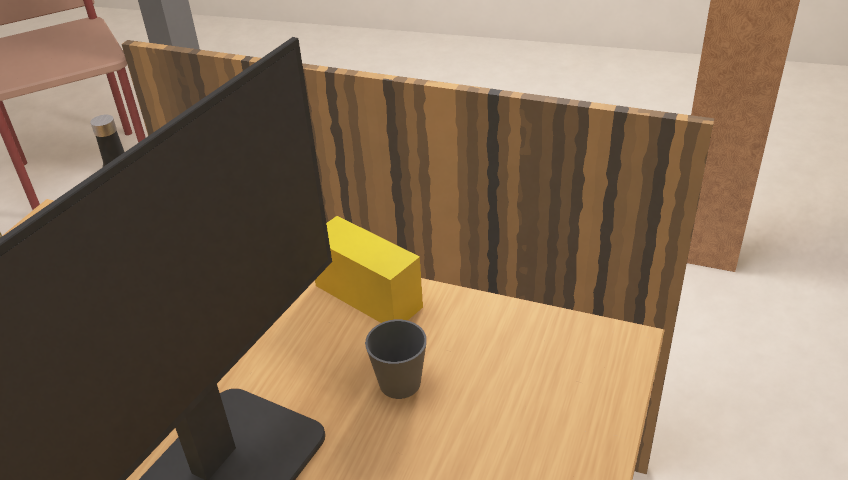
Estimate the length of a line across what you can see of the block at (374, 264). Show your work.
Actual span ≈ 11.2 cm
Endpoints: (354, 306), (386, 241)
Apparent span = √((386 − 354)² + (306 − 241)²) = 72 px
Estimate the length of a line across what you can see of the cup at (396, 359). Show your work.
Actual span ≈ 10.2 cm
Endpoints: (396, 320), (396, 398)
Apparent span = 398 − 320 = 78 px
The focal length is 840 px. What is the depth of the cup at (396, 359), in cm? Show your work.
Distance from the camera = focal length × actual span ÷ apparent span = 840 × 10.2 ÷ 78 = 109.8 cm
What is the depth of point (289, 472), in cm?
101.8
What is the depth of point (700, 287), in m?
2.337
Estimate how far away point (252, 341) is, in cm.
100.2
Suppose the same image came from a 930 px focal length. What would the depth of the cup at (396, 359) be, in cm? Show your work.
Distance from the camera = focal length × actual span ÷ apparent span = 930 × 10.2 ÷ 78 = 121.6 cm
